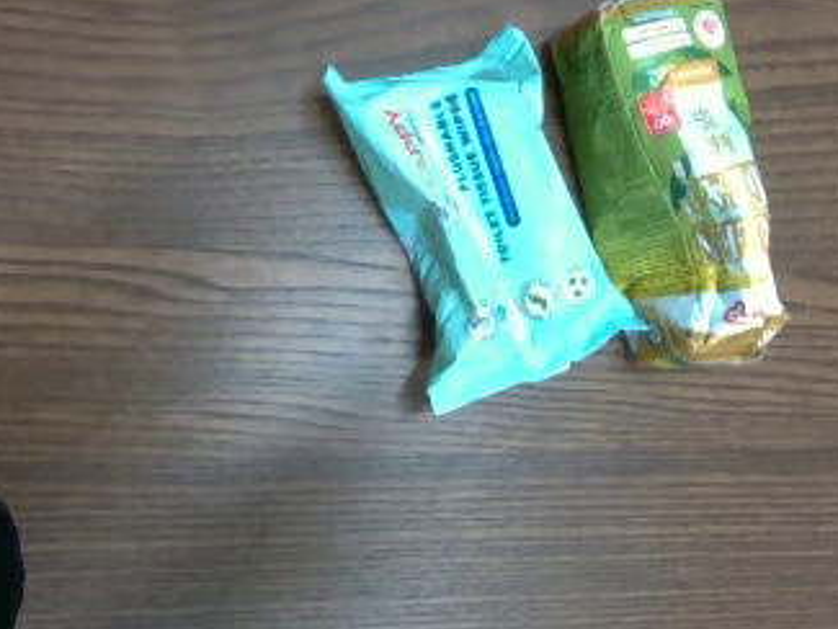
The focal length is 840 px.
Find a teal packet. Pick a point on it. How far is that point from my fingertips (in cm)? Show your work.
Where the fingertips would meet: pixel (435, 546), depth: about 9.5 cm
Teal packet: pixel (529, 308), depth: about 28.6 cm
Forward = object depth - fingertip depth = 28.6 - 9.5 = 19.1 cm
Right of the fingertips: about 3.0 cm
Down from the fingertips: about -1.4 cm
Distance = sqrt(forward^2 + right^2 + down^2) = sqrt(19.1^2 + 3.0^2 + (-1.4)^2) = 19.4 cm
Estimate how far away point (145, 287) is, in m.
0.29
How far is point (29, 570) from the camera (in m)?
0.27
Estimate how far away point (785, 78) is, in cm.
36.0
